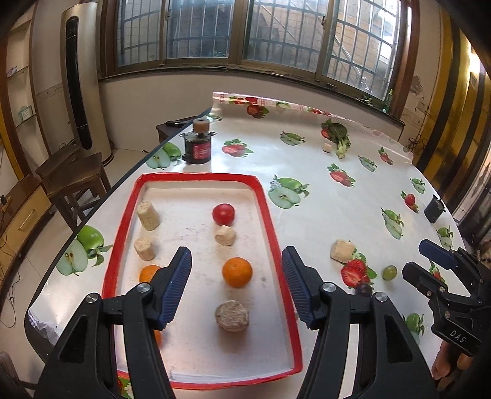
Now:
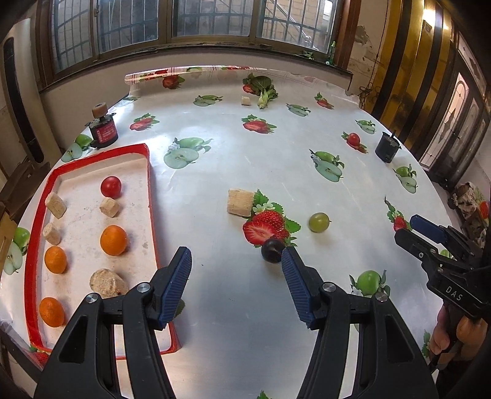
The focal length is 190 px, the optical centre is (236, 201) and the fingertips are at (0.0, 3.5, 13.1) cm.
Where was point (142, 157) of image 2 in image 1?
[248, 188]
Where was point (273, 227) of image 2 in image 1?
[360, 273]
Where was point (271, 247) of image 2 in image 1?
[363, 289]
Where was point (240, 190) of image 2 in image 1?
[346, 242]
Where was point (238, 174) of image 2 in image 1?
[334, 224]
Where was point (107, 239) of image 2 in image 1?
[236, 272]
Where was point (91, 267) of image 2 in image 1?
[203, 294]
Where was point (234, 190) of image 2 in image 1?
[341, 240]
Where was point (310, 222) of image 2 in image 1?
[383, 272]
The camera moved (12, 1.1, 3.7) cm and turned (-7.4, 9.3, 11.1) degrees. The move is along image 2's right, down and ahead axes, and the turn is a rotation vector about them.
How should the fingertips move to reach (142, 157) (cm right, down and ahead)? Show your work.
Same point in image 1: (248, 188)
Lens distortion: too large to triangulate
Depth by eye ≈ 29.1 cm
Right of the camera ≈ -16.1 cm
Down from the camera ≈ -7.6 cm
From the fingertips = (right, down, depth) - fingertips = (-16.1, -7.6, 29.1) - (0.0, 3.5, 13.1) = (-16.1, -11.1, 16.0) cm
Would closing now pinch that exact spot? no
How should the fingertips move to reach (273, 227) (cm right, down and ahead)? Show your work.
Same point in image 1: (360, 273)
Lens distortion: too large to triangulate
Depth by eye ≈ 23.4 cm
Right of the camera ≈ 4.7 cm
Down from the camera ≈ 3.3 cm
From the fingertips = (right, down, depth) - fingertips = (4.7, 3.3, 23.4) - (0.0, 3.5, 13.1) = (4.7, -0.2, 10.3) cm
Would closing now pinch that exact spot? no
